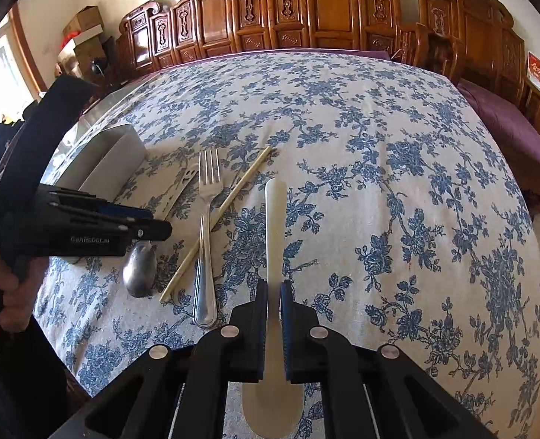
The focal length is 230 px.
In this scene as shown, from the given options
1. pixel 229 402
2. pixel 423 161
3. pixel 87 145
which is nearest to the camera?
pixel 229 402

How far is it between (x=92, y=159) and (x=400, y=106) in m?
0.521

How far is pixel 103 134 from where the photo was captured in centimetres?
30.0

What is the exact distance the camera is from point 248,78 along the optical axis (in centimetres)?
42.8

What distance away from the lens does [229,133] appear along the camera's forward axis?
29.2 cm

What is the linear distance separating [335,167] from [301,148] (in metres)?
0.048

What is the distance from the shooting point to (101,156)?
1.041 ft

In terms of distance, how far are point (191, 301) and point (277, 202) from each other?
101 mm

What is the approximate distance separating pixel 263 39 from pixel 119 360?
145.4cm

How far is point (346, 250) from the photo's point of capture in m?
0.169

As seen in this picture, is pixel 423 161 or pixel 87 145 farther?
pixel 87 145

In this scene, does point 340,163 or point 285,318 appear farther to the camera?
point 340,163

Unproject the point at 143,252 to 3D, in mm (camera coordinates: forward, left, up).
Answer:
(180, 113, -28)

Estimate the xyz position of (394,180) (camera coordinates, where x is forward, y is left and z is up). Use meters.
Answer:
(0.203, -0.124, 0.041)

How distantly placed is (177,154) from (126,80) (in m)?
1.955

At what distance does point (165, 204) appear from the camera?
23.1 centimetres

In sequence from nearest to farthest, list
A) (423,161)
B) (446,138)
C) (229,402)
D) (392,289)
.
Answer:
(229,402)
(392,289)
(423,161)
(446,138)

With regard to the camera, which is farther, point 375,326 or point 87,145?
point 87,145

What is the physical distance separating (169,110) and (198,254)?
35.6 centimetres

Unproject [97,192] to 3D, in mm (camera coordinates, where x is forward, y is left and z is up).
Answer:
(225, 215, 37)

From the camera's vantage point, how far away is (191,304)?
162mm

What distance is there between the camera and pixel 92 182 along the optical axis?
0.215 metres

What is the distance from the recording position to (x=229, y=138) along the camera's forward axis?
285 mm
